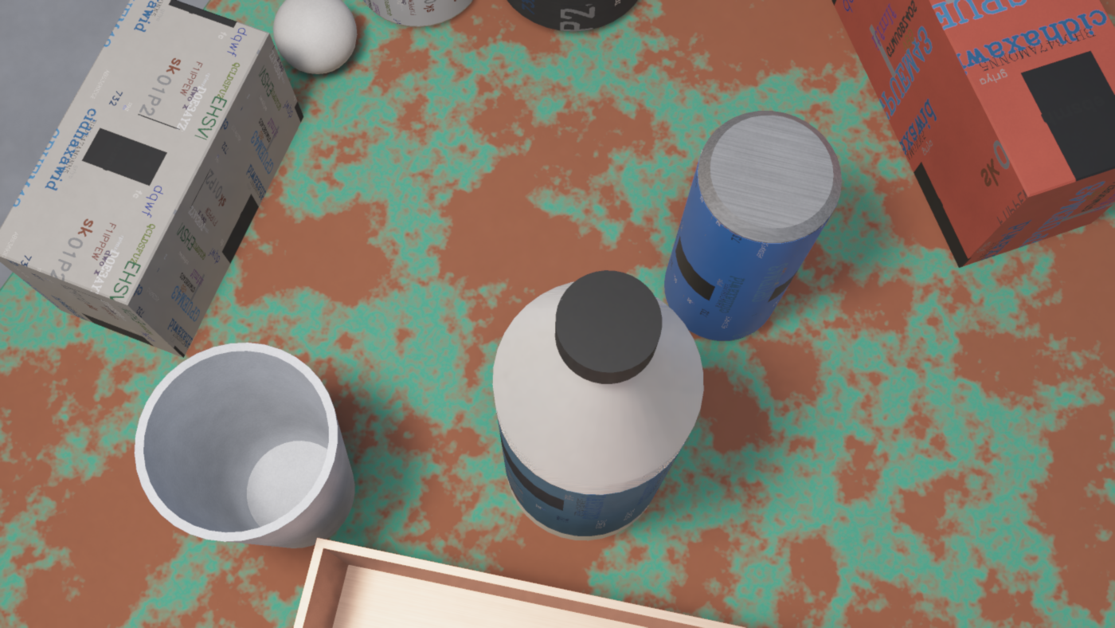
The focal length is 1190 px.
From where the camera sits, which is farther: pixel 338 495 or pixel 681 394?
pixel 338 495

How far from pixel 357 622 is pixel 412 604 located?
0.080 feet

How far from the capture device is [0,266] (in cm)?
125.6

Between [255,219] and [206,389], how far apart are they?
0.459 feet

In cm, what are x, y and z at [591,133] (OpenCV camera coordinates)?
(1.7, -8.9, 58.6)

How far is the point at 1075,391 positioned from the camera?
549mm

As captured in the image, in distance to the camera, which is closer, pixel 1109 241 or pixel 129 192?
pixel 129 192

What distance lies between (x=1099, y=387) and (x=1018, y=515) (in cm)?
7.4

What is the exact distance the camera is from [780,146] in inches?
17.21

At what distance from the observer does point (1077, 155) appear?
0.490 m

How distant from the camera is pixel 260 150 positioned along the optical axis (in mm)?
548

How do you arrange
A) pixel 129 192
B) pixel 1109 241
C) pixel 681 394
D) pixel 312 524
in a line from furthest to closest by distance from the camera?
pixel 1109 241, pixel 129 192, pixel 312 524, pixel 681 394

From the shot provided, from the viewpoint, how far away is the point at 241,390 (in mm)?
466

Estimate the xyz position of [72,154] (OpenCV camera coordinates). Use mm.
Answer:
(-200, -66, 492)

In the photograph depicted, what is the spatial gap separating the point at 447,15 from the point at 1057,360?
337 mm

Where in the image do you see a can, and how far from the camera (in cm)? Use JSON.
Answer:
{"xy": [749, 221], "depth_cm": 42.8}

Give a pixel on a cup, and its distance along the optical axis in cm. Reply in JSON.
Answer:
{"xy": [245, 449], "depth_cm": 51.2}

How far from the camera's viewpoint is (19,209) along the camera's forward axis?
484 mm

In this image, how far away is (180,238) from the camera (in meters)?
0.498
